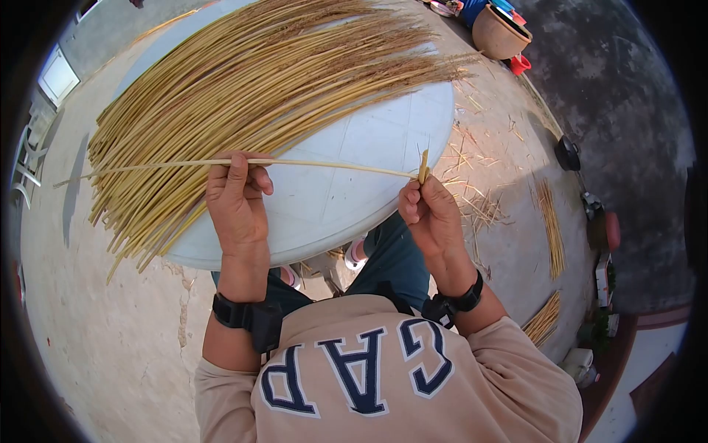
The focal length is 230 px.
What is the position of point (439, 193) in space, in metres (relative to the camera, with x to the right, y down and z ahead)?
(0.107, -0.032, 0.275)

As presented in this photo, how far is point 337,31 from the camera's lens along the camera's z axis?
36.3 centimetres

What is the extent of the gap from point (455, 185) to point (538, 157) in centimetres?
124.1

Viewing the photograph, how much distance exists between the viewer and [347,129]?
0.339m

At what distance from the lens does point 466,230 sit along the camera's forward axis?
115.4 cm

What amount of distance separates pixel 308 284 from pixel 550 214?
1.855 m

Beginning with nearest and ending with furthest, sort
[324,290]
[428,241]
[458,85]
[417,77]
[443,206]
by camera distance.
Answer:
[443,206] < [428,241] < [417,77] < [324,290] < [458,85]

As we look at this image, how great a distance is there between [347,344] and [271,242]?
0.156 m

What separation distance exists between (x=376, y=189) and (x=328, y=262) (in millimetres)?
703

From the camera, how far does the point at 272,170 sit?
0.297m

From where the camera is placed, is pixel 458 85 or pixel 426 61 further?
pixel 458 85

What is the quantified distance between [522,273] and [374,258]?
124.3 centimetres

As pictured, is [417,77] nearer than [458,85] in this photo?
Yes

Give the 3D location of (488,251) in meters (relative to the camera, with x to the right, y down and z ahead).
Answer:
(0.773, 0.188, 1.151)

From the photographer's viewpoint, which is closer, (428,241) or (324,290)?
(428,241)

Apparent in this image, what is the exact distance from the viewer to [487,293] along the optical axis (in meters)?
0.300

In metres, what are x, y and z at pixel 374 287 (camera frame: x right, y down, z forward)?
(0.040, 0.148, 0.471)

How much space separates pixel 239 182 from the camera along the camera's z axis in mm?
210

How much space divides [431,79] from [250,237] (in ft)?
1.481

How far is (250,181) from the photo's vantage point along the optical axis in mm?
249

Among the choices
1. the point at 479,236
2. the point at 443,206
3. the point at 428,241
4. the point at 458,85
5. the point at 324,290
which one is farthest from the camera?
the point at 458,85

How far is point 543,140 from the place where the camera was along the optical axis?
165.6cm

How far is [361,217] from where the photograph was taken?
0.313 metres
